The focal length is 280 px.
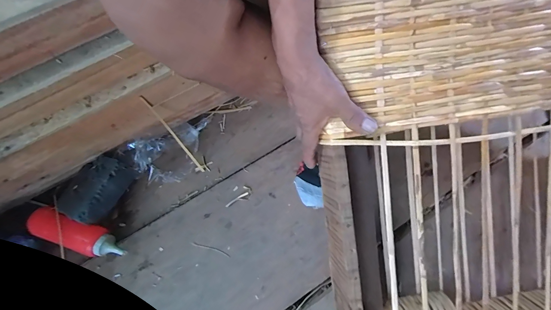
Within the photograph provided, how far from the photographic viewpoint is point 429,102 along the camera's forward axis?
0.310m

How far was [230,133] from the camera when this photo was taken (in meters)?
0.597

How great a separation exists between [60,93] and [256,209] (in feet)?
1.143

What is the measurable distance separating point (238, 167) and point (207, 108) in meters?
0.148

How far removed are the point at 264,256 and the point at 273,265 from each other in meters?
0.021

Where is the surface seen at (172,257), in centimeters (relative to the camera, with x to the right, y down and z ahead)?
(-18.7, 18.6, 49.8)

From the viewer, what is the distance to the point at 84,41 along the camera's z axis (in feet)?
1.111

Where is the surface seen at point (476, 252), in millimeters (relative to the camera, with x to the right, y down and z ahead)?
(337, 163, 461)

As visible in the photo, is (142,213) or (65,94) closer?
(65,94)

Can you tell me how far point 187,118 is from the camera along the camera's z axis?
0.582 metres

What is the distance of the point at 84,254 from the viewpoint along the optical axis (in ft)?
1.554

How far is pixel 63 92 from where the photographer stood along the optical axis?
0.360 metres

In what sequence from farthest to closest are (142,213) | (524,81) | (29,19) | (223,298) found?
1. (142,213)
2. (223,298)
3. (524,81)
4. (29,19)

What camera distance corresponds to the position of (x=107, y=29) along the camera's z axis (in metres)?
0.342

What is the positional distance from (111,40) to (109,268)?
15.16 inches

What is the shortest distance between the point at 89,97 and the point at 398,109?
0.406 m

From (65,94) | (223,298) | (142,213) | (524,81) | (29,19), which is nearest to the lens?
(29,19)

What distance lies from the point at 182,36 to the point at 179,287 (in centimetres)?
42.3

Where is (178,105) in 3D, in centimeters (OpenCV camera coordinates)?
(-17.9, -9.2, 50.7)

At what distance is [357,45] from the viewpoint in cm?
30.0

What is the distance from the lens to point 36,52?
1.045 feet

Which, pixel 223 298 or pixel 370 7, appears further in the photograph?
pixel 223 298

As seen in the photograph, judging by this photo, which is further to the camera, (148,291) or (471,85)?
(148,291)
